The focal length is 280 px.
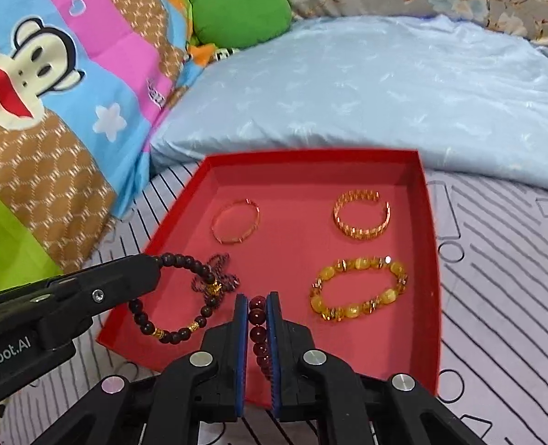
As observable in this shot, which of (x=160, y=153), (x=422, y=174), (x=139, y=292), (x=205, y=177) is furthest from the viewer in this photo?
(x=160, y=153)

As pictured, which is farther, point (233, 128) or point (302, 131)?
point (233, 128)

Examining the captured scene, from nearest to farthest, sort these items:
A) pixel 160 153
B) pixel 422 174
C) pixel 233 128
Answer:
pixel 422 174, pixel 233 128, pixel 160 153

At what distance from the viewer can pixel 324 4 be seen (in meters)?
0.78

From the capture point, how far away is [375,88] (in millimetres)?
393

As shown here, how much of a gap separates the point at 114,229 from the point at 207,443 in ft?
1.02

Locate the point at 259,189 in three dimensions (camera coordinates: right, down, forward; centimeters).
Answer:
(-1.7, -3.9, 33.5)

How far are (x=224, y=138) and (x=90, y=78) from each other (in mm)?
256

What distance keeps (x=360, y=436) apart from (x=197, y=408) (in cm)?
4.2

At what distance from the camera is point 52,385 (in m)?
0.20

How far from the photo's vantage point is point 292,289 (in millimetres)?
236

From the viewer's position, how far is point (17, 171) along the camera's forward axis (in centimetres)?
25.4

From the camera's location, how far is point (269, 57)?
2.072 ft

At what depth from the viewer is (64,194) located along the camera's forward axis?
0.30 metres

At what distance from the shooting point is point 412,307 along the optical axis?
0.641 ft

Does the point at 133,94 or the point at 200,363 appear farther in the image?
the point at 133,94

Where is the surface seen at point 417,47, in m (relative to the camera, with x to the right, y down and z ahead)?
(0.353, -0.423, 0.530)

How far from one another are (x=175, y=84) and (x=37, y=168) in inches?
13.99

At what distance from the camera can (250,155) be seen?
1.029 ft

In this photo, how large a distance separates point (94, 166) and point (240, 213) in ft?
0.76

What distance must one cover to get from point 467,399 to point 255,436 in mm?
152

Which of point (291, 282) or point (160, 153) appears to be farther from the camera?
point (160, 153)

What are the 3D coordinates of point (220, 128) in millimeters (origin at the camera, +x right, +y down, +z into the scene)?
(-78, -139, 400)
